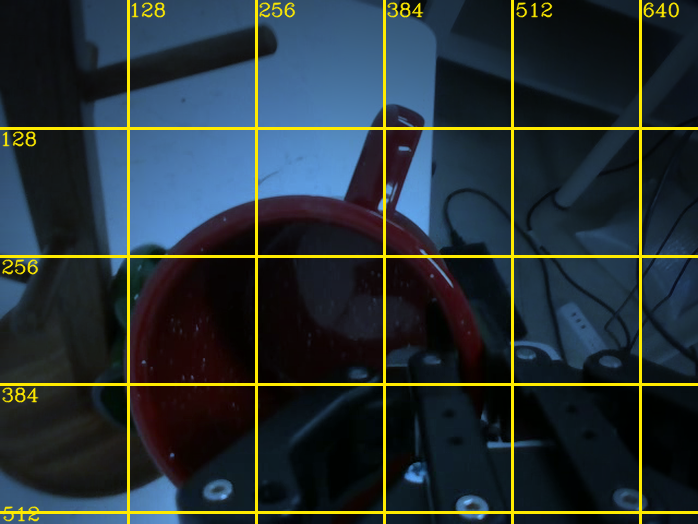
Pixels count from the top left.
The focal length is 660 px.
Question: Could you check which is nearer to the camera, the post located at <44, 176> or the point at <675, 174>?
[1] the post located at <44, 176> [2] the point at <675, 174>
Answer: [1]

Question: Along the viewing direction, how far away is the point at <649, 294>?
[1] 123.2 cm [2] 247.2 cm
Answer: [1]

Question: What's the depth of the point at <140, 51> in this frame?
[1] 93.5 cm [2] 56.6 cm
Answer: [2]

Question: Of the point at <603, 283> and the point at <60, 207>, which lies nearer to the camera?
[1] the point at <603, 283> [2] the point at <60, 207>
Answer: [2]

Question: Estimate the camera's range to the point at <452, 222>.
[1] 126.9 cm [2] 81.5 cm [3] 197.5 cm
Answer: [1]

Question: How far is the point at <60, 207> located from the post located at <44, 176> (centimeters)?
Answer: 1.6 cm

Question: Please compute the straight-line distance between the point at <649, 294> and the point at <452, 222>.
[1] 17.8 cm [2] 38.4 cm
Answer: [2]

